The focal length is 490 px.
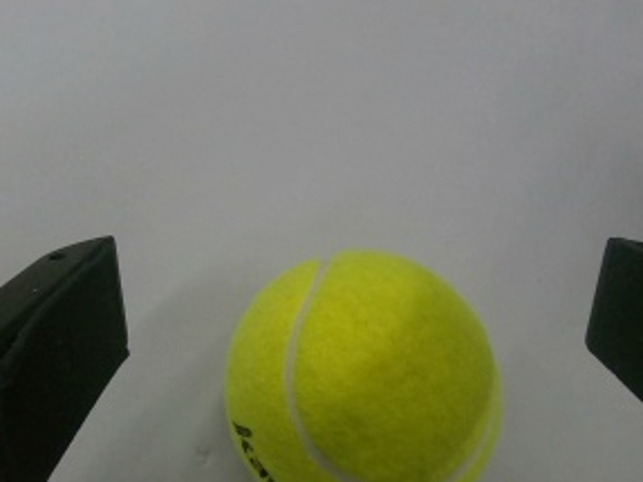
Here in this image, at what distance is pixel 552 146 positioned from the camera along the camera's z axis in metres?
0.231

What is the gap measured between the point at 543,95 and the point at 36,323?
24.9 centimetres

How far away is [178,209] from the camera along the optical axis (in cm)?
17.4

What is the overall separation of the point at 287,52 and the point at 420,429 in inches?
7.16

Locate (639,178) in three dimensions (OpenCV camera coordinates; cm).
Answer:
(15.0, -3.0, 23.3)

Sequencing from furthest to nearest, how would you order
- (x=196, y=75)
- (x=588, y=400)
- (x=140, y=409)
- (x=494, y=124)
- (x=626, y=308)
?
1. (x=494, y=124)
2. (x=196, y=75)
3. (x=588, y=400)
4. (x=140, y=409)
5. (x=626, y=308)

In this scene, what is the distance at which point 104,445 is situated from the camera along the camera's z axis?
133 millimetres

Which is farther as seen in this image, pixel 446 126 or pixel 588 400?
pixel 446 126

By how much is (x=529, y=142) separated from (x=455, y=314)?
15.3 centimetres

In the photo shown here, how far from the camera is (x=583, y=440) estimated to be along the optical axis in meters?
0.165

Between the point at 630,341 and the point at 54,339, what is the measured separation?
0.098 metres

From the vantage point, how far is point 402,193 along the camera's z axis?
199mm

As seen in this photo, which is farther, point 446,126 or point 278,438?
point 446,126

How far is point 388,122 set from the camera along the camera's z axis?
0.709 ft

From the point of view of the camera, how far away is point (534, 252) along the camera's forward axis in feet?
0.654

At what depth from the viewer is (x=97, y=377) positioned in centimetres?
8.5

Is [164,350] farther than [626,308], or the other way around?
[164,350]

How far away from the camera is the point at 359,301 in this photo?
101 mm

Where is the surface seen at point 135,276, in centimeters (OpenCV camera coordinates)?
(-6.2, 1.2, 15.8)

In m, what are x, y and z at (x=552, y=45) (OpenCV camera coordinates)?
(0.125, -0.105, 0.268)

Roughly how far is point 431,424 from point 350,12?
0.214 meters

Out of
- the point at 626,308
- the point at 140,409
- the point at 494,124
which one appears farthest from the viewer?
the point at 494,124

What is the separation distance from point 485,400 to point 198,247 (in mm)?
107
